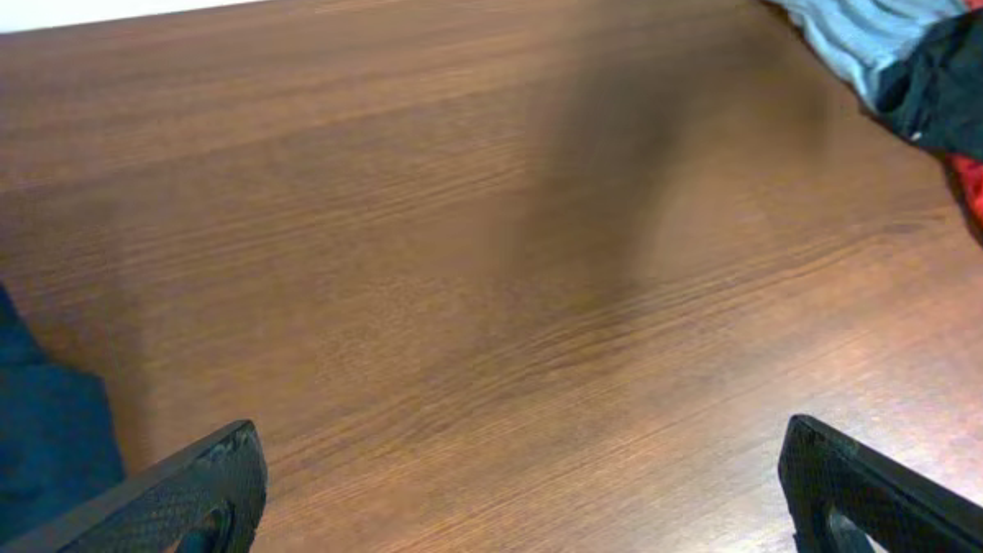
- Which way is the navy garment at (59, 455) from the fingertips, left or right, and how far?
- For the navy garment at (59, 455): 25.7 centimeters to the left.
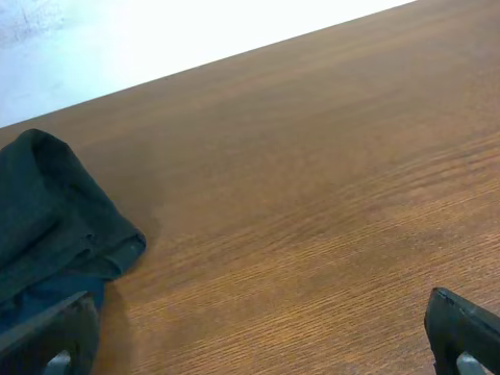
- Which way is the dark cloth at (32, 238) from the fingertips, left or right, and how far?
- For the dark cloth at (32, 238): 18.2 centimeters to the left.
